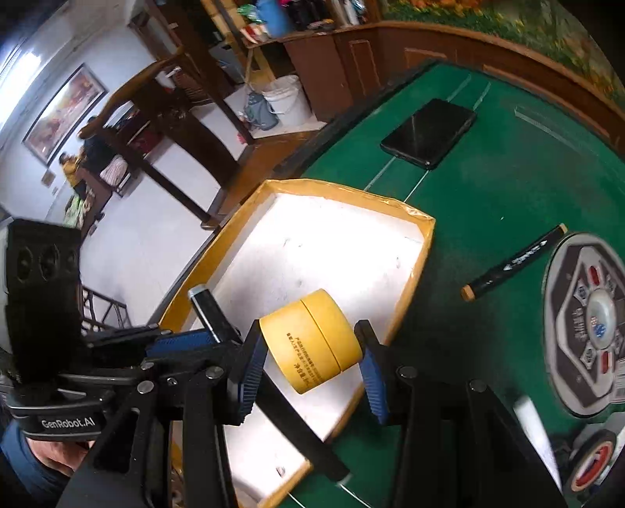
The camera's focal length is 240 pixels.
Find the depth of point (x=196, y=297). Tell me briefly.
Estimated at 123 millimetres.

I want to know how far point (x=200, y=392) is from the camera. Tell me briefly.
It's 62 millimetres away.

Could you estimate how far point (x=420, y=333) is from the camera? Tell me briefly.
Its depth is about 167 millimetres.

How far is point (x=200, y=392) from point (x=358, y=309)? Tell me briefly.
Roughly 141 millimetres in a straight line.

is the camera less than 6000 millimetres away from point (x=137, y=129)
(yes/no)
Yes.

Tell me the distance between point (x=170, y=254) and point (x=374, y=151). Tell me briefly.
About 1640 millimetres apart.

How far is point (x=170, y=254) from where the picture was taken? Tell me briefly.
1499 millimetres, roughly.

